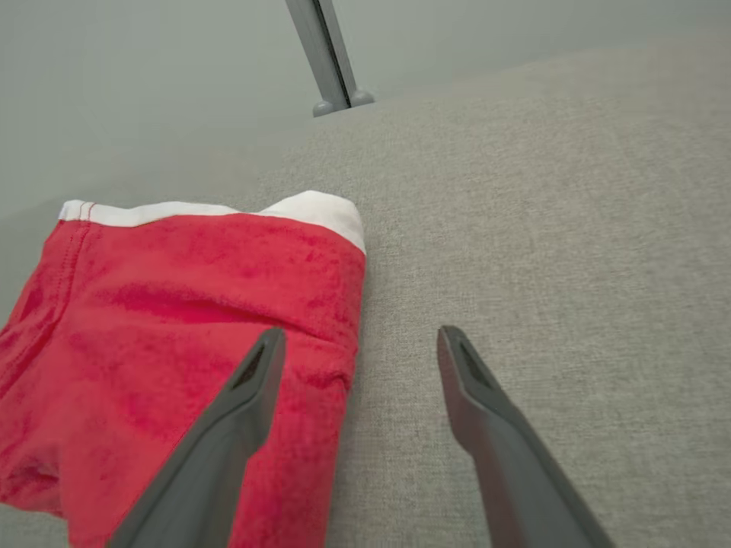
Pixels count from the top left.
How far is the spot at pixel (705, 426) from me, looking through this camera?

0.125 m.

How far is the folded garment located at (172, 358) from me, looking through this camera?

0.144 m.

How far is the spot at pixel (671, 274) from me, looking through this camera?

0.163 m.

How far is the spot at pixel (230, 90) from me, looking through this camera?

0.680 m.

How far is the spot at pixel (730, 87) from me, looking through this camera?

0.237 m.

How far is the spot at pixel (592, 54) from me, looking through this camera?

0.306 m.

